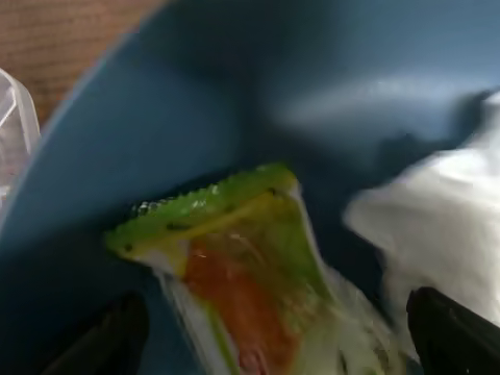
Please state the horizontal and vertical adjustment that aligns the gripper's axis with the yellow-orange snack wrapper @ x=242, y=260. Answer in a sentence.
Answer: To face the yellow-orange snack wrapper @ x=242, y=260 head-on, the hand should translate 0.008m left and 0.012m up.
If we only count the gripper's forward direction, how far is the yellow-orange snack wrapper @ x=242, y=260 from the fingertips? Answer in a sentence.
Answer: Along the gripper's pointing direction, the yellow-orange snack wrapper @ x=242, y=260 lies ahead of the fingertips by 0.005m.
